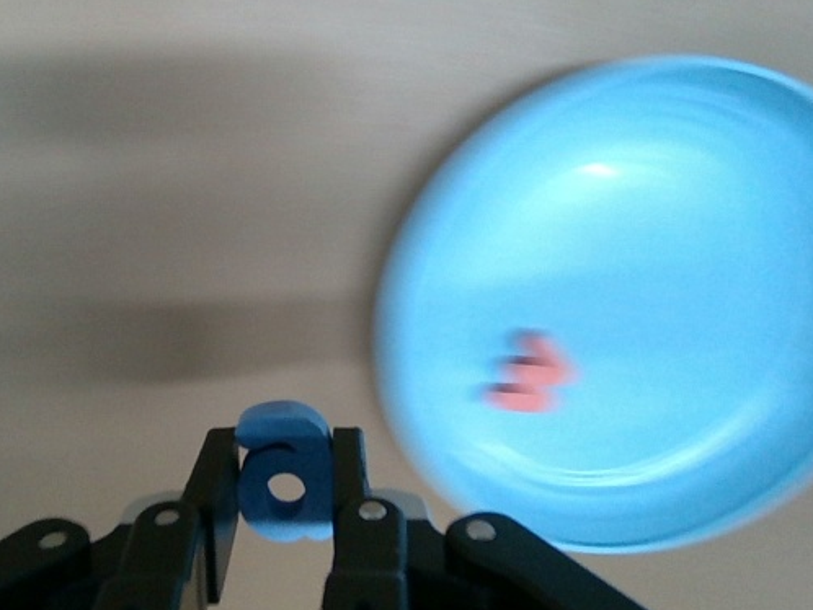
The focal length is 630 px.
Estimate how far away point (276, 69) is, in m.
0.23
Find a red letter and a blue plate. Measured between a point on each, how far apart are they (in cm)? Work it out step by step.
Red letter: at (526, 374), depth: about 25.3 cm
Blue plate: at (715, 473), depth: about 26.4 cm
Offset across the image: about 9.5 cm
Depth offset = 26.4 - 25.3 = 1.1 cm
Distance = sqrt(offset across the image^2 + depth offset^2) = sqrt(9.5^2 + 1.1^2) = 9.6 cm
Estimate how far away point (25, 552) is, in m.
0.10
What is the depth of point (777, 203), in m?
0.25
